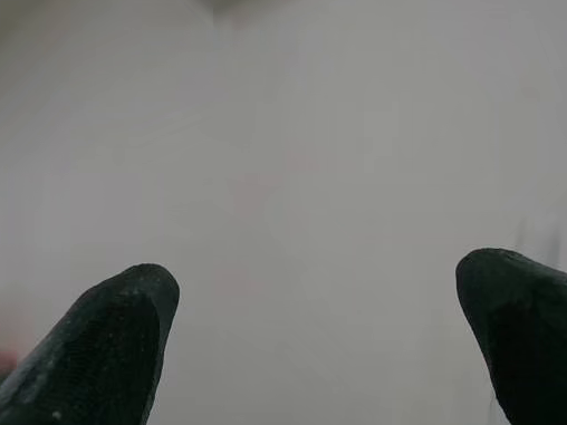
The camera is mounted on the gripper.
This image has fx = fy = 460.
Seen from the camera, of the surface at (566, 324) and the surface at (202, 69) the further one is the surface at (202, 69).
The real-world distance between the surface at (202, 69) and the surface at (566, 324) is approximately 0.814 m.
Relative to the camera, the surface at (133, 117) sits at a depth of 0.852 m.
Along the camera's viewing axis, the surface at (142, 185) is 0.826 m out.
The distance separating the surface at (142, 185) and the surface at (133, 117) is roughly 0.133 m.
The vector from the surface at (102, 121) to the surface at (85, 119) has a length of 0.048 m.
